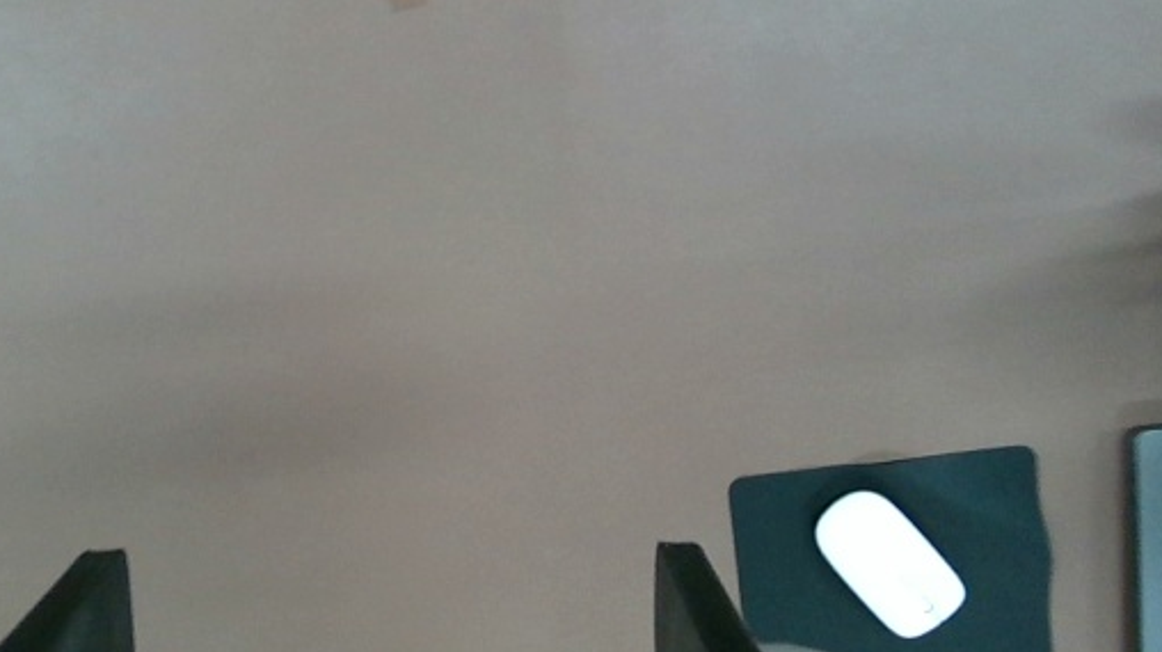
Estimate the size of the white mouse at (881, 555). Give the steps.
Real size ≈ 10.8 cm
Opposite edges: (835, 501), (939, 623)
Apparent size = sqrt((939 - 835)^2 + (623 - 501)^2) = 160 px
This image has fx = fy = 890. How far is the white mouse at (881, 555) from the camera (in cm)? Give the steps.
Distance = focal length * real size / apparent size = 890 * 10.8 / 160 = 60.1 cm
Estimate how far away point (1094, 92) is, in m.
0.557
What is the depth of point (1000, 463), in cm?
58.9
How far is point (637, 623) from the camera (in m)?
0.617
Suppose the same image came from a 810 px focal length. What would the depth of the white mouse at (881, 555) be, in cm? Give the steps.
Distance = focal length * real size / apparent size = 810 * 10.8 / 160 = 54.7 cm
